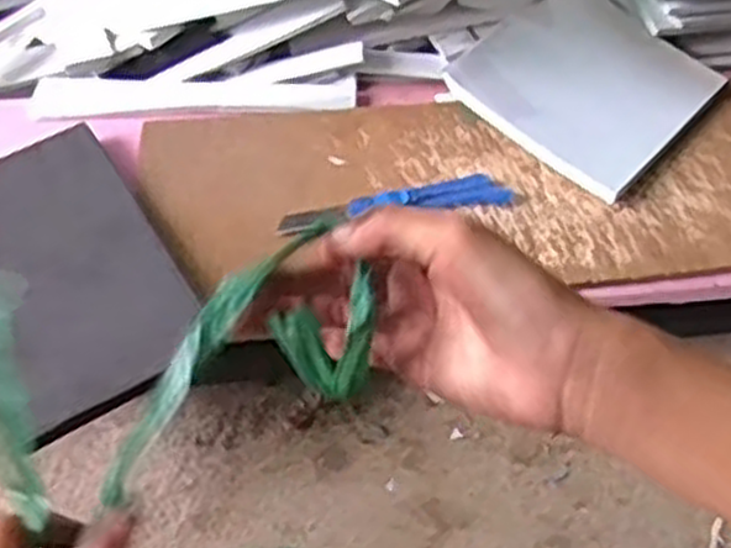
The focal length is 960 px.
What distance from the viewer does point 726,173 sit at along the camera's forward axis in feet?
2.65

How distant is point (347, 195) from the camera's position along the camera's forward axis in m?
0.81

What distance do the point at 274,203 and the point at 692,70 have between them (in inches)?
15.47

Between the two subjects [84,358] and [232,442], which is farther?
[232,442]

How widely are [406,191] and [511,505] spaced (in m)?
0.27

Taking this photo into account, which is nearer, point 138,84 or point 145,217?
point 145,217

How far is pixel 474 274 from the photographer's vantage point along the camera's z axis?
12.92 inches

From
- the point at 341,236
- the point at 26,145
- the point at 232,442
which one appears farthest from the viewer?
the point at 26,145

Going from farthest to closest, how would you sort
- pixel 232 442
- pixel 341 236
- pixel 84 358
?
pixel 232 442
pixel 84 358
pixel 341 236

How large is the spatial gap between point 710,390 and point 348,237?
5.56 inches

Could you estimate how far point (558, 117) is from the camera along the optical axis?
0.81 metres

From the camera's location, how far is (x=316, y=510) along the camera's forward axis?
29.15 inches

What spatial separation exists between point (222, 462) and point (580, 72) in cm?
45.5

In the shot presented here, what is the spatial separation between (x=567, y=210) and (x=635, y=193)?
0.06 m

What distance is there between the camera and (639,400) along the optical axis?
32.0cm

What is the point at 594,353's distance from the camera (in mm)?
321

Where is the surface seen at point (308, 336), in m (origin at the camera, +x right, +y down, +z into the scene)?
(-0.021, 0.024, 0.377)

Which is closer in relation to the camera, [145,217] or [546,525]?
[546,525]

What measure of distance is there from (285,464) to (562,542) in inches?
8.84

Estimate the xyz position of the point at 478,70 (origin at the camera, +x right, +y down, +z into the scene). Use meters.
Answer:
(0.100, -0.177, 0.833)

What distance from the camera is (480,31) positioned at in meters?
0.89

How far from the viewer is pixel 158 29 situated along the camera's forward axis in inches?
35.67

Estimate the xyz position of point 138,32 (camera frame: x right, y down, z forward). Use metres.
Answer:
(-0.207, -0.224, 0.918)
